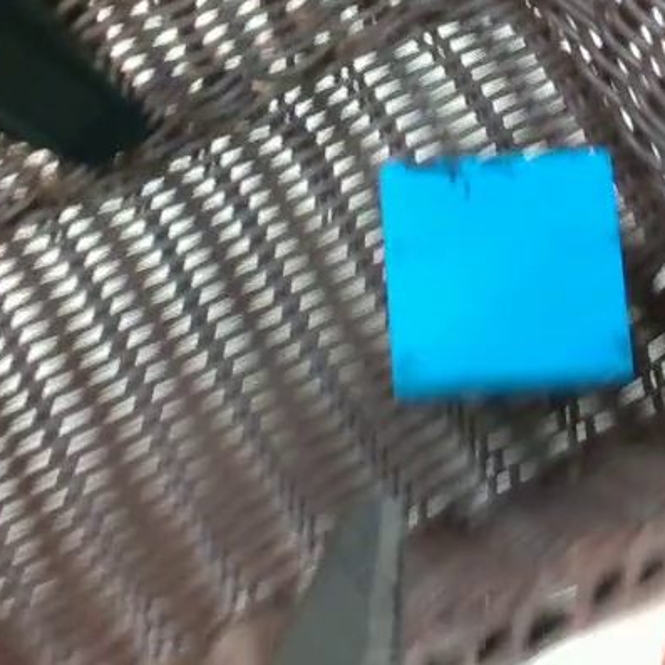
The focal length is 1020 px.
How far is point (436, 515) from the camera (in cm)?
32.1
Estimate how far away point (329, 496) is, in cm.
32.8
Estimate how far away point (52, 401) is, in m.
0.34
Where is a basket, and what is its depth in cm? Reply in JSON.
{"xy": [119, 366], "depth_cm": 34.4}
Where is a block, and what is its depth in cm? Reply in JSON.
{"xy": [503, 272], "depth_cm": 21.7}
